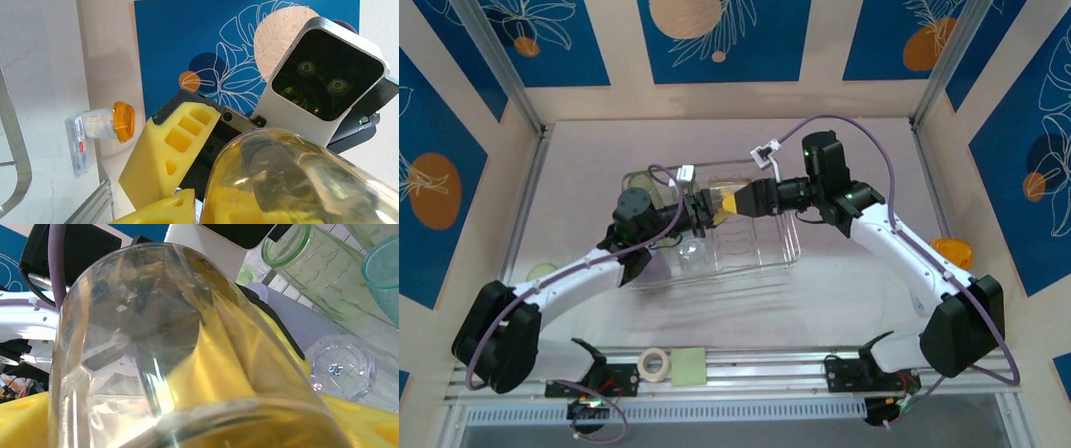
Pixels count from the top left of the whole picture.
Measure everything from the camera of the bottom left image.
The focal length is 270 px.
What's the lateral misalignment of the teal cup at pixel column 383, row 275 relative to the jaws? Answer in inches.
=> 6.8 in right, approximately.
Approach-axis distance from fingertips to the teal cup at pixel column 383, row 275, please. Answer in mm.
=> Approximately 148 mm.
